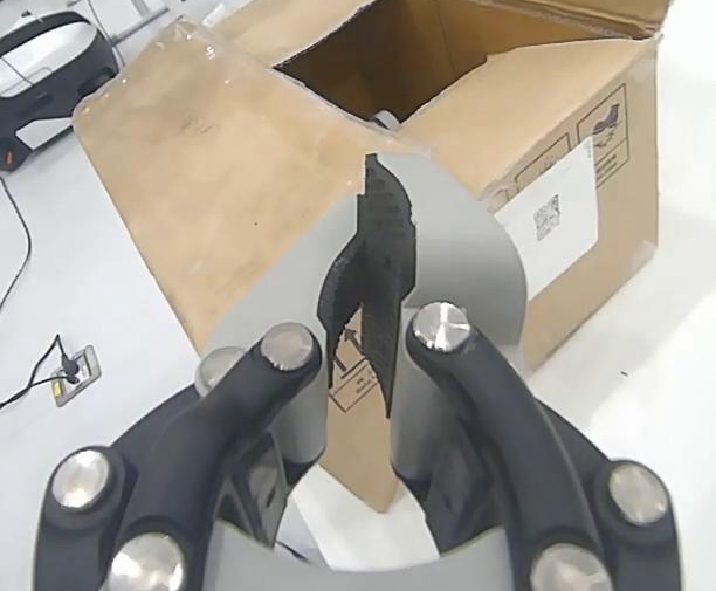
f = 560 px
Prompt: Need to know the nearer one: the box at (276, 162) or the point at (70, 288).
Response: the box at (276, 162)

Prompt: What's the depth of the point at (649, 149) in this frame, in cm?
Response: 27.1 centimeters

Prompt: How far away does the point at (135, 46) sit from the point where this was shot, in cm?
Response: 245.9 centimeters

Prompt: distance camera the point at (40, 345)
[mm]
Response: 1480 millimeters

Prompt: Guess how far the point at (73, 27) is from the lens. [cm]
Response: 200.0 centimeters

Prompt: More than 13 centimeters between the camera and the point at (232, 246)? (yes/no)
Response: yes

